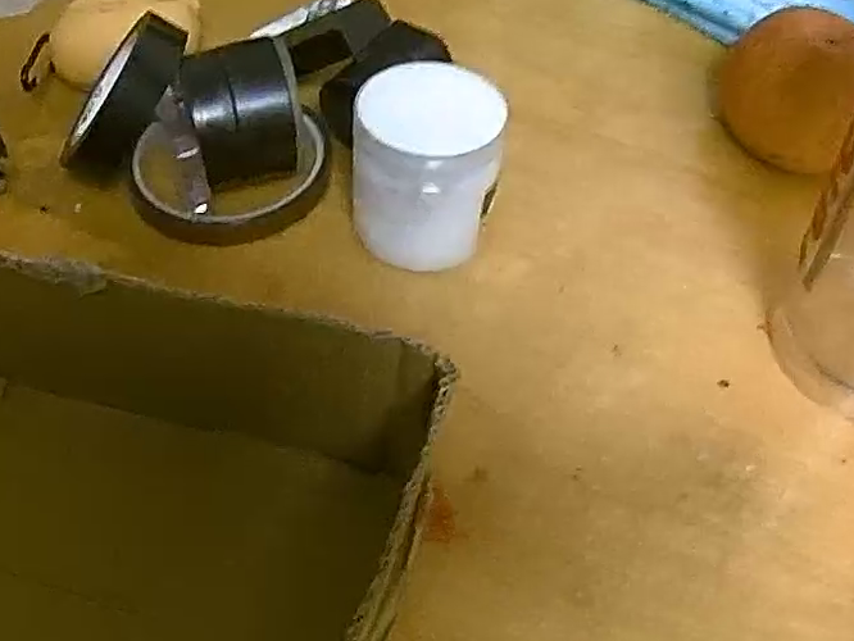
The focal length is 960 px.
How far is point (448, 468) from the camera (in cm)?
31.9
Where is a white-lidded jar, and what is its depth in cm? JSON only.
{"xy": [432, 127], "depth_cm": 31.6}
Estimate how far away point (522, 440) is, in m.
0.327
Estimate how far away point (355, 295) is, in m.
0.353
